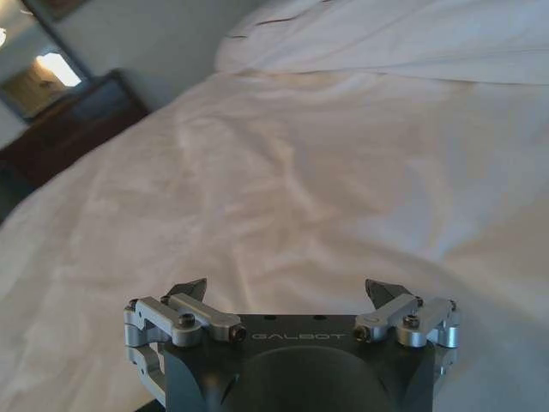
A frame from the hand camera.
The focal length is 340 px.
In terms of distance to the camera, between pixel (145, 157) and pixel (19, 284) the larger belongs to pixel (145, 157).
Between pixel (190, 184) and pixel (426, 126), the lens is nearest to pixel (426, 126).
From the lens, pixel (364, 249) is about twenty-five centimetres away.
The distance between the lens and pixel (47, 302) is forty-eight centimetres.
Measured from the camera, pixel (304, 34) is sixty-one centimetres away.
